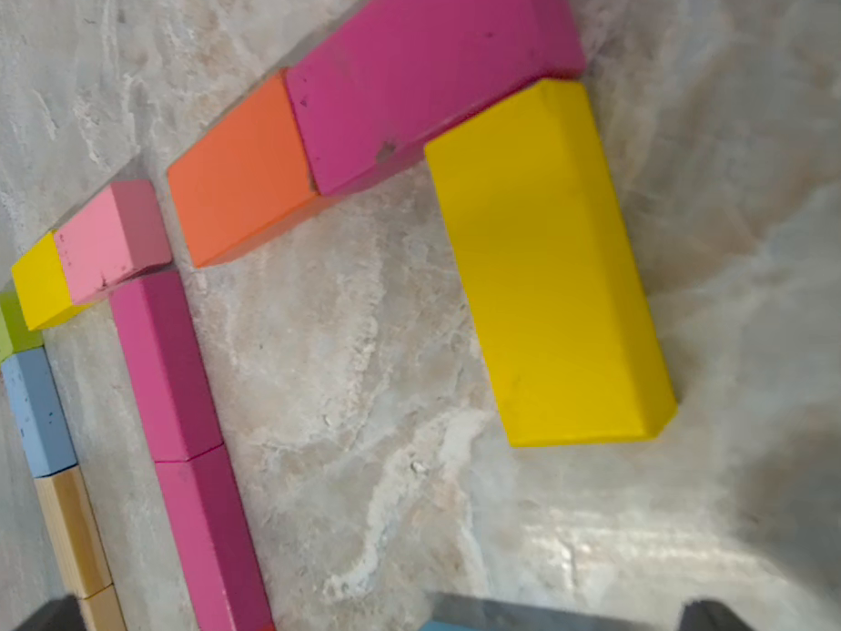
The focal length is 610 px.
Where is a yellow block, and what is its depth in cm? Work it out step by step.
Position in the image: (550, 269)
Edge pixels: (467, 297), (632, 249)
Size in pixels = √((632 - 467)² + (297 - 249)²) = 172 px
Real size ≈ 3.1 cm
Depth = focal length × real size / size in pixels = 610 × 3.1 / 172 = 11.0 cm
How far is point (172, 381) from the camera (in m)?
0.206
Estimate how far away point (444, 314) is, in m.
0.143
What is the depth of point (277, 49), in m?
0.163
